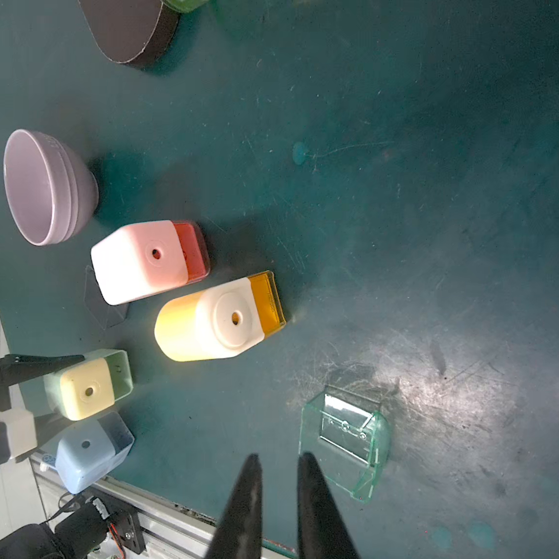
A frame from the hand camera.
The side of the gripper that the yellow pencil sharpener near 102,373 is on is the left.
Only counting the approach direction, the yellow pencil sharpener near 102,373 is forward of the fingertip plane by 243 millimetres.
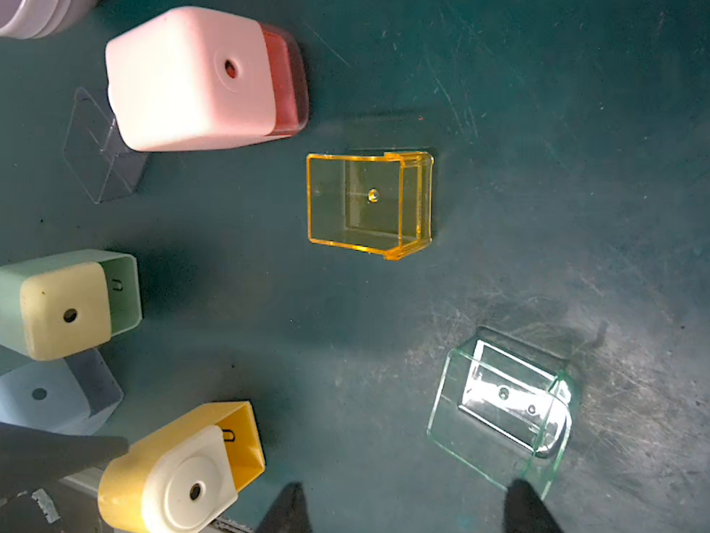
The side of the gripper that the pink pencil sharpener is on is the left.
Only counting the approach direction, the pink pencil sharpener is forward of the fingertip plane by 165 millimetres.
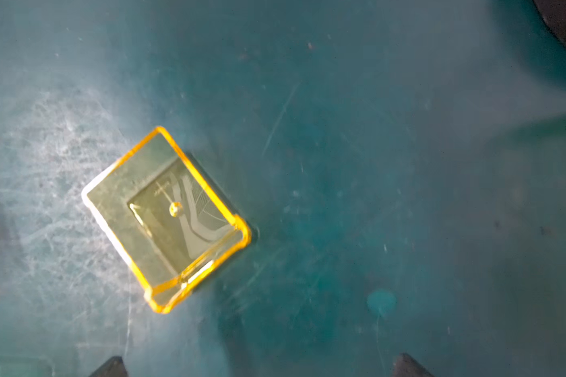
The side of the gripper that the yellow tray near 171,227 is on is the left.
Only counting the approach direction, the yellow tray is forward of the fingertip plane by 64 millimetres.
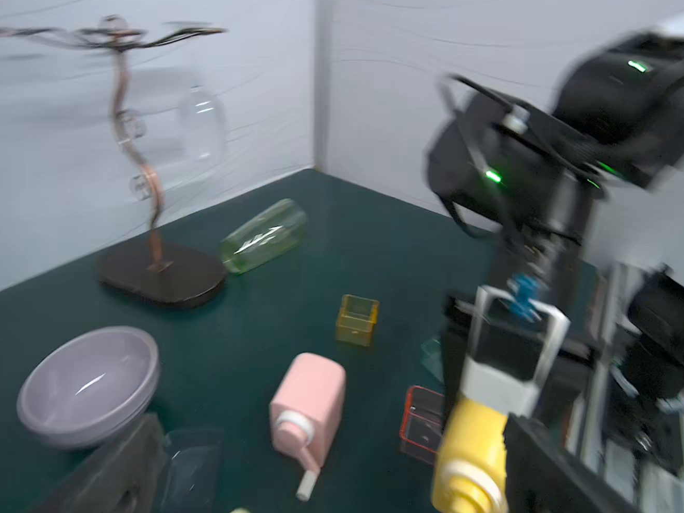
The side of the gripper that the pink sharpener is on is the left.
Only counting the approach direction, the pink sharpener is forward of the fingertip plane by 155 millimetres.
